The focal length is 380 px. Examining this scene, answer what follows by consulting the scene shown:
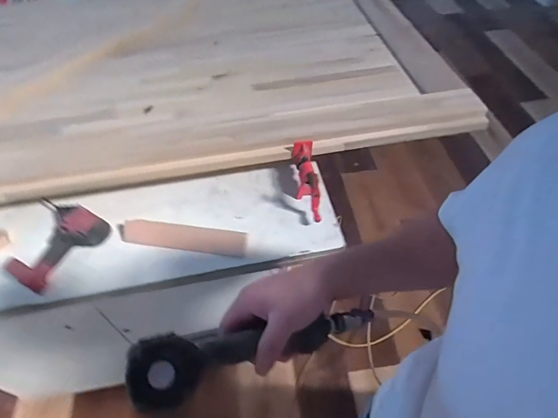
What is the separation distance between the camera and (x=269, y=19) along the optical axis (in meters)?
1.450

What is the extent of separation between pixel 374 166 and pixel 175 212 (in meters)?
1.302

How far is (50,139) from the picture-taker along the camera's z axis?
0.919 metres

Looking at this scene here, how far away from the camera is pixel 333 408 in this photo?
1.273 m

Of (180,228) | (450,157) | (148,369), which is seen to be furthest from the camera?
(450,157)

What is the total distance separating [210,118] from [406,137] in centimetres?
50.3

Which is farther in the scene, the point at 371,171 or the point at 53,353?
the point at 371,171

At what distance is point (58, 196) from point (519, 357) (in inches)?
36.83

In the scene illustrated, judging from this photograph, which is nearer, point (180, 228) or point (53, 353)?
point (180, 228)

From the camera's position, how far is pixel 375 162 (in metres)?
1.927

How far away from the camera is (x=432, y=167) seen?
6.167ft

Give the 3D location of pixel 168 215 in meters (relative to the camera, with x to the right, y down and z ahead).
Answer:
(-0.253, 0.015, 0.872)

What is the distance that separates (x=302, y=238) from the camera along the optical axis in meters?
0.837

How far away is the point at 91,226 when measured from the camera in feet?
2.720

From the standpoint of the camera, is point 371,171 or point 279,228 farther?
point 371,171

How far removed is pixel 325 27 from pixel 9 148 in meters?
1.015

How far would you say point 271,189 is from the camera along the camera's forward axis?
3.056 feet

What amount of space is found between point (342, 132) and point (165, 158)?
42.8cm

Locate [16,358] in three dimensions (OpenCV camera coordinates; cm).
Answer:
(-69.4, 39.5, 100.4)

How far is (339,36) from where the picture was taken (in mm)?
1243

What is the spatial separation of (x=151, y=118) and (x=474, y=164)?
157.4cm

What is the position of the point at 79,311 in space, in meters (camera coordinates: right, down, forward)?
(-0.480, 0.247, 0.912)

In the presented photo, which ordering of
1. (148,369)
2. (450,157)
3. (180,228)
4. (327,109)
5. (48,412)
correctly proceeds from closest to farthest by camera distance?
(148,369)
(180,228)
(327,109)
(48,412)
(450,157)
